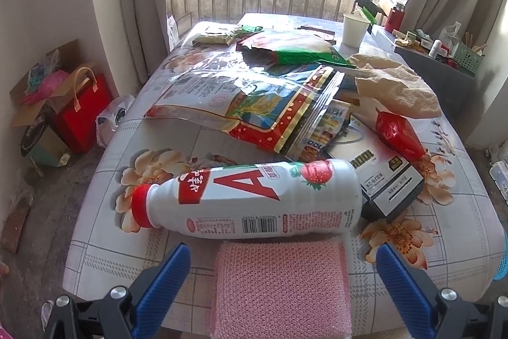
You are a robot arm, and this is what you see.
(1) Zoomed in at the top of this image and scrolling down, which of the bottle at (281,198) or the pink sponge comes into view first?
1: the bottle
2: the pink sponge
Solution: 1
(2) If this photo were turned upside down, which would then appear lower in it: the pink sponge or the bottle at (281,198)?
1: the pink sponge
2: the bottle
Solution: 2
